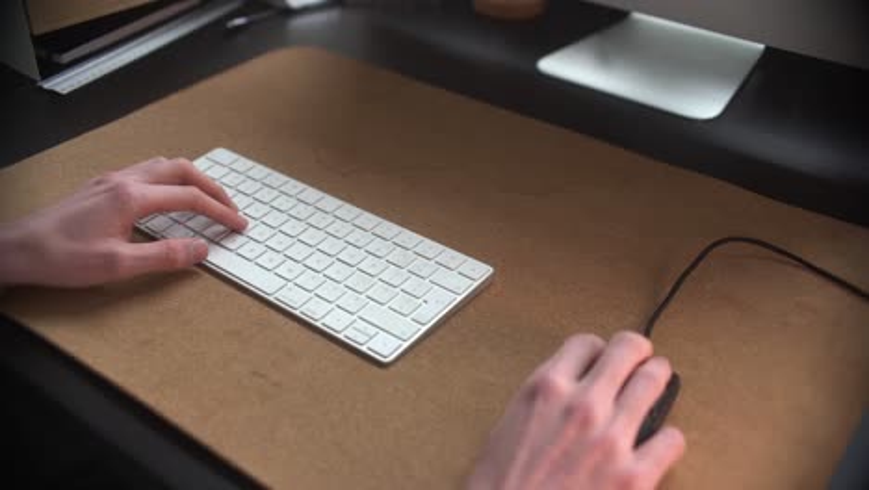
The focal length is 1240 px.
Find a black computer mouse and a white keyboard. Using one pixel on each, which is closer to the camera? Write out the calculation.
Black computer mouse: at (660, 411), depth ~ 83.3 cm
White keyboard: at (329, 260), depth ~ 97.7 cm
Comparison: 83.3 < 97.7
Answer: black computer mouse
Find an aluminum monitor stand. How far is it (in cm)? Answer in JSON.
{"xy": [658, 65], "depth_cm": 123.5}
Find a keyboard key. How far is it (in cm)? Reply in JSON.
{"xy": [244, 270], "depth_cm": 97.2}
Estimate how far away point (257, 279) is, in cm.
96.3
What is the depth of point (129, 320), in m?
0.934
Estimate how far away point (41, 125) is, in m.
1.168
